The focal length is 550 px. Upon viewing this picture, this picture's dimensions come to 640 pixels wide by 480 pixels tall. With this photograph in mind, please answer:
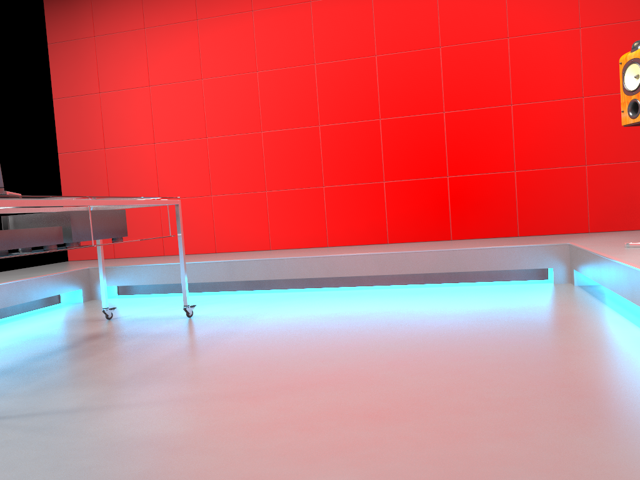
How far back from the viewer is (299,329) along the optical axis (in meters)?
2.66

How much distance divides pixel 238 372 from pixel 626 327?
1.57 meters

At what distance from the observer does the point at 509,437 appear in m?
1.30

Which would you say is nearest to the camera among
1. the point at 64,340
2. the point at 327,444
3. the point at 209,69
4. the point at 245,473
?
the point at 245,473

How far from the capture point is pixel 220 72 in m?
4.71

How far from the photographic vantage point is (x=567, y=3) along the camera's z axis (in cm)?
405

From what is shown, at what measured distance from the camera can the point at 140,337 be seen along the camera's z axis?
2722mm

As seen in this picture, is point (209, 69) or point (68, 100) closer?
point (209, 69)

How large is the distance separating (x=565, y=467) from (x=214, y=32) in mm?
4423

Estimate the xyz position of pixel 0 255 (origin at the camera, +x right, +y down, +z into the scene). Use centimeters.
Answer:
(-117, 6, 204)

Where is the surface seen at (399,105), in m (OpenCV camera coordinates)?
(0.63, -1.06, 4.38)

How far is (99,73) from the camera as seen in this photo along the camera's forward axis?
16.3 feet

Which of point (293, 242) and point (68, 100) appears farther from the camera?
point (68, 100)

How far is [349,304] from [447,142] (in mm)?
1771

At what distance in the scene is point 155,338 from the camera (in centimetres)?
268

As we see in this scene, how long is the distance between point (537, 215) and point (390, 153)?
122 cm

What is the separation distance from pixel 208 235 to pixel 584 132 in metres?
3.11

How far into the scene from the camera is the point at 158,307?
365 centimetres

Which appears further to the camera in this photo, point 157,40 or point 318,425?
point 157,40

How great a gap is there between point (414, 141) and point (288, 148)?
1039mm

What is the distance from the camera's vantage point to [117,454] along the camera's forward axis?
1.36m

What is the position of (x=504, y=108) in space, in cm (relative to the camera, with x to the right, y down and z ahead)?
(140, -100, 420)

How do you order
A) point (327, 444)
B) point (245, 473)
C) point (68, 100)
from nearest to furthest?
1. point (245, 473)
2. point (327, 444)
3. point (68, 100)
